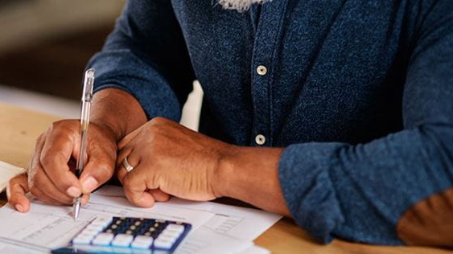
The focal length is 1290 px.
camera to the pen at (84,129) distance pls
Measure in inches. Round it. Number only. 46
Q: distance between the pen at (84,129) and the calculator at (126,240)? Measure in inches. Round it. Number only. 7
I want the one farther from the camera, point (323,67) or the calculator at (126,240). point (323,67)
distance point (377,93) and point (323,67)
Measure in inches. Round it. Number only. 2
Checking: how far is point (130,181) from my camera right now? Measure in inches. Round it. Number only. 45
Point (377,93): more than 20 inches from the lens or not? yes
